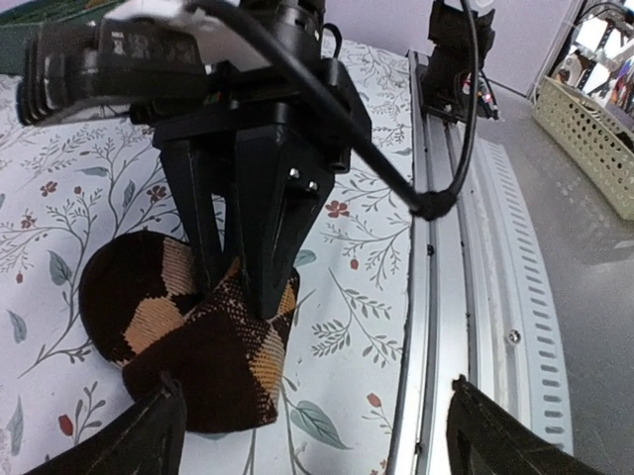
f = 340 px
Can you tell if the spot at column 293, row 290 is closer to the camera than the spot at column 243, row 396?
Answer:
no
Can you tell if the spot at column 357, row 387 is closer to the camera than the spot at column 520, row 339?
Answer:
yes
Can you tell if the spot at column 149, row 398 is closer to the camera than the spot at column 428, row 287?
Answer:
yes
Depth estimate for the spot at column 77, row 346, please. In centimeters, please.
Answer:
14.1 centimetres
How far do you reckon the spot at column 243, row 396 is from the spot at column 149, row 398, in centimeters?
Answer:
4.1 centimetres
Checking: how far is the spot at column 428, row 287 from the spot at column 357, row 387, in centimeters?
Answer:
8.6 centimetres
need distance the spot at column 77, row 346 to the spot at column 520, row 339
In centimeters, please.
Answer:
26.3 centimetres
